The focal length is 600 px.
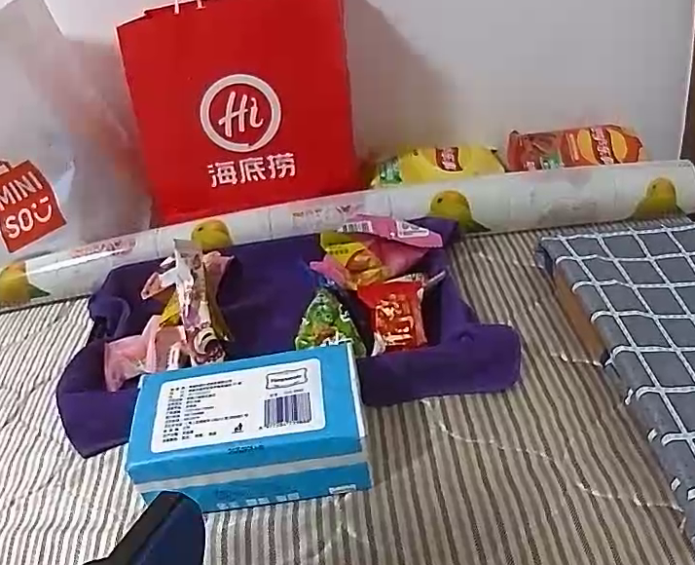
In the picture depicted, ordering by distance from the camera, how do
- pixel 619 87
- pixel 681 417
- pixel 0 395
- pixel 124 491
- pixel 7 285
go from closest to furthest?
pixel 681 417 < pixel 124 491 < pixel 0 395 < pixel 7 285 < pixel 619 87

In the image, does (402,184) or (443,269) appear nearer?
(443,269)

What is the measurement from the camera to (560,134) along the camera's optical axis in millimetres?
688

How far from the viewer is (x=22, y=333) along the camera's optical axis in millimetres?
594

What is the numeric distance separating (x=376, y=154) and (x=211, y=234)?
237mm

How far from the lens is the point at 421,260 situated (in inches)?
22.10

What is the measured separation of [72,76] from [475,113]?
482 millimetres

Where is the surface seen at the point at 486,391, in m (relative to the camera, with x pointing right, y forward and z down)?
(0.104, 0.438, 0.082)

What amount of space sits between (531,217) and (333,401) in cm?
34.6

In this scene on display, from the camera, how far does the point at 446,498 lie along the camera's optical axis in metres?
0.36

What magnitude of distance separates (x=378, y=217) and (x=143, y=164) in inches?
12.59

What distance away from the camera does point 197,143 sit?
0.61 m

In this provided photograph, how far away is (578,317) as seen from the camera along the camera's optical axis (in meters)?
0.48

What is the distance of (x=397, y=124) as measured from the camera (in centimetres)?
72.9

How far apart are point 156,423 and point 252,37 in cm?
37.3

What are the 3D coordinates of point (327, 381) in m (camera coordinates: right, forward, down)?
(-0.013, 0.384, 0.063)

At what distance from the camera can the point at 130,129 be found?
27.06 inches

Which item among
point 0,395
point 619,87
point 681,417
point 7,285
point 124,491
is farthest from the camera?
point 619,87

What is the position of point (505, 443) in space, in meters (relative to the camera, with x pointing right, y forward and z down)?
(0.107, 0.392, 0.111)

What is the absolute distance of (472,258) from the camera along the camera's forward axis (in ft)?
1.96

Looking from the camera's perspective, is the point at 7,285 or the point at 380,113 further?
the point at 380,113

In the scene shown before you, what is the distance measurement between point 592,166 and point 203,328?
43.8 cm

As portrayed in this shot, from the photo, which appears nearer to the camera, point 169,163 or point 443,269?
point 443,269
